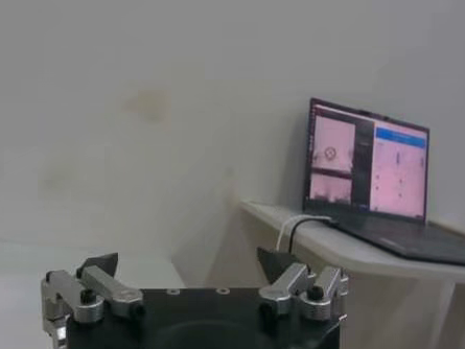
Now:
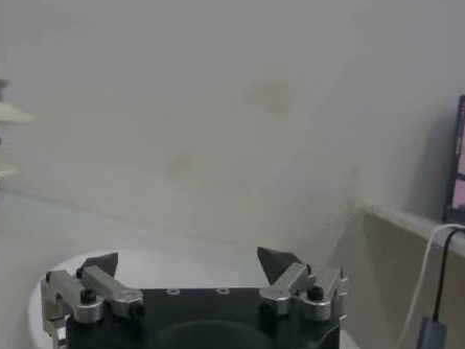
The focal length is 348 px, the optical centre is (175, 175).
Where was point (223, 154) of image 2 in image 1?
[101, 164]
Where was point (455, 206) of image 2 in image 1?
[312, 196]
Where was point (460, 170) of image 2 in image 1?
[313, 165]
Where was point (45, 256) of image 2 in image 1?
out of view
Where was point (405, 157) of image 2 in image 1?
[273, 155]
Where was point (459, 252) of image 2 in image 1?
[299, 241]
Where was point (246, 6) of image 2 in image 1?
[110, 18]
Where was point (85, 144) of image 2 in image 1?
out of view
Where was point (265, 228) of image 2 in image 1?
[151, 233]
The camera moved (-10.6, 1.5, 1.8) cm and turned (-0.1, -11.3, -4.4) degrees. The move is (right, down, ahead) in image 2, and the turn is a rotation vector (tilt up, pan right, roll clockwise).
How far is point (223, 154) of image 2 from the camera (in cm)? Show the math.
Match in image 1: (101, 164)
Lens distortion: small
With the camera's turn undone = (101, 164) rotated by (0.1, 11.3, 4.4) degrees = (172, 161)
Parallax in x = 172 - 223 = -51 px
Pixels from centre = 172 - 175 = -3 px
Depth = (focal length * move right - pixels from centre * move ahead) / parallax = (348 * (-10.6) - (-3) * 1.8) / (-51) = (-3688.8 - (-5.4)) / (-51) = -3683.4 / (-51) = 72.2 cm
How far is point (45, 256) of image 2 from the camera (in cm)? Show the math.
Match in image 1: out of view, so can't triangulate
Estimated depth ~ 48.3 cm
